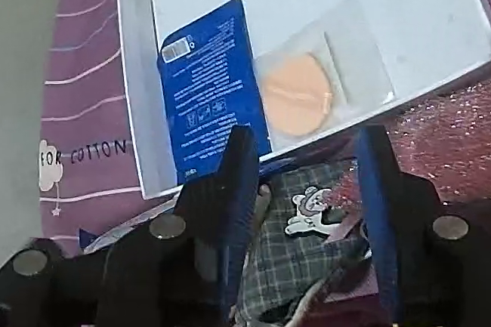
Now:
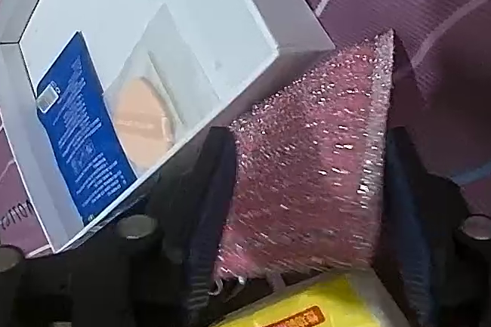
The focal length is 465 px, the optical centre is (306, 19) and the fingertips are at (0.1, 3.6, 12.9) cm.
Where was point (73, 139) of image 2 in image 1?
[200, 94]
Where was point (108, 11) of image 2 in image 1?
out of view
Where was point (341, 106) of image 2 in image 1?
out of view
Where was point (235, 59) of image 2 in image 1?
[424, 57]
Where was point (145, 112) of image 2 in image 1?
[305, 85]
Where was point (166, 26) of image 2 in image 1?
[352, 15]
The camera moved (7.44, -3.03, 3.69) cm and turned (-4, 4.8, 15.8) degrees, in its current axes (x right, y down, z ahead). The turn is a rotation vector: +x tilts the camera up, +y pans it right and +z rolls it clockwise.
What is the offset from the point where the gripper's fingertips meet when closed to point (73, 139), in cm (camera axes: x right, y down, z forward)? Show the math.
In image 1: (200, 94)
Lens distortion: too large to triangulate
Depth by eye ≈ 29.3 cm
Right of the camera ≈ -16.6 cm
Down from the camera ≈ 8.5 cm
From the fingertips = (right, down, depth) - fingertips = (-16.6, 8.5, 29.3) - (0.1, 3.6, 12.9) = (-16.7, 4.9, 16.4) cm
Would the fingertips close on that exact spot? no
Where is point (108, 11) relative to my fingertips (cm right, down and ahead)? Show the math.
In image 1: out of view, so can't triangulate
Depth by eye ≈ 27.3 cm
Right of the camera ≈ -12.5 cm
Down from the camera ≈ -0.5 cm
From the fingertips = (right, down, depth) - fingertips = (-12.5, -0.5, 27.3) - (0.1, 3.6, 12.9) = (-12.6, -4.1, 14.4) cm
Would the fingertips close on that exact spot? no
